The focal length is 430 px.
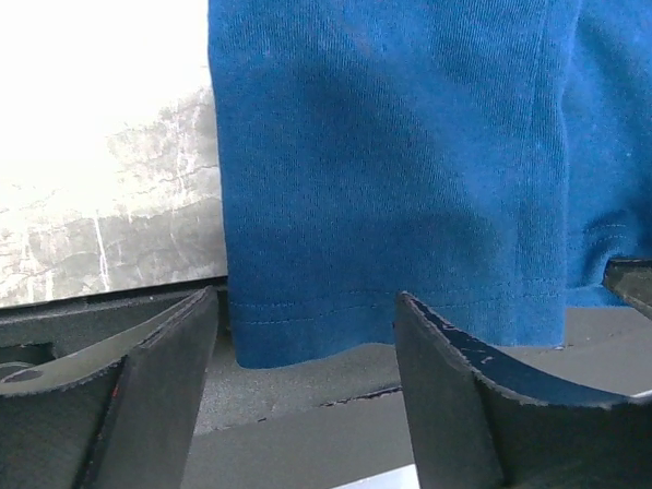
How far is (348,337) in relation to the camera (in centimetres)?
16.1

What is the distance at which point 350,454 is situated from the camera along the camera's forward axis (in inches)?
7.81

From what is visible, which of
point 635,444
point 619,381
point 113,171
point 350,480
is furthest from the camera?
point 619,381

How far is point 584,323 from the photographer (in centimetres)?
21.7

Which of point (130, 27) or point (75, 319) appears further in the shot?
point (75, 319)

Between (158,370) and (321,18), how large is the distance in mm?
102

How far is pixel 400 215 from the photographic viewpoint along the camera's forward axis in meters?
0.146

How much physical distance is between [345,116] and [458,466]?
100 mm

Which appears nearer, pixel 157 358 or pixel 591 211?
pixel 157 358

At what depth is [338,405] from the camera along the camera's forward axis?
184mm

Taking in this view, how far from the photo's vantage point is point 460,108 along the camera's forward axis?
13.9 cm

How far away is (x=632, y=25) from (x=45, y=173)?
196 mm

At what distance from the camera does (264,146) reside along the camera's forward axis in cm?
13.4

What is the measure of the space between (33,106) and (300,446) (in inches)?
6.36

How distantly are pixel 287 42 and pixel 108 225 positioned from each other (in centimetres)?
7.8

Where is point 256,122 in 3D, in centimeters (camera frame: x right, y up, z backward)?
(-2.1, 3.7, -13.1)

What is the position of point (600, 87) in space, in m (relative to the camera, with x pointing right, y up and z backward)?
(0.102, 0.058, -0.160)

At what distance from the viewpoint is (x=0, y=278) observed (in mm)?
128

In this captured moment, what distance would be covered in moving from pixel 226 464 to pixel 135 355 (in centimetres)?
11.6

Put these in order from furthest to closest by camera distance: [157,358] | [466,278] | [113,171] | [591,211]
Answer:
1. [591,211]
2. [466,278]
3. [113,171]
4. [157,358]

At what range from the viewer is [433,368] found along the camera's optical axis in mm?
96

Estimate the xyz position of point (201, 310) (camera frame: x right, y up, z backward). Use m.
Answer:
(-0.038, -0.020, -0.130)

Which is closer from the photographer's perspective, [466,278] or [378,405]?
[466,278]
